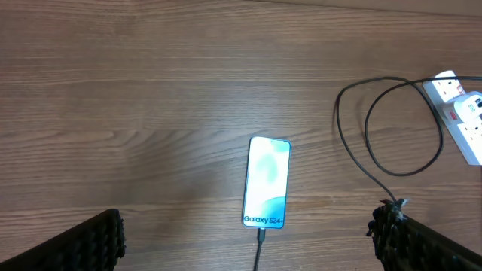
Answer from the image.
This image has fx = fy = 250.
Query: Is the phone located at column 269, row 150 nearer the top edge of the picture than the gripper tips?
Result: Yes.
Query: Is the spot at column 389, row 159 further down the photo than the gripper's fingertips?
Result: No.
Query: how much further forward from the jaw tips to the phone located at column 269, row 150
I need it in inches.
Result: 12.5in.
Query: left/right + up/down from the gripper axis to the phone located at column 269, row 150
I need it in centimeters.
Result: 5.1cm to the right, then 14.7cm down.
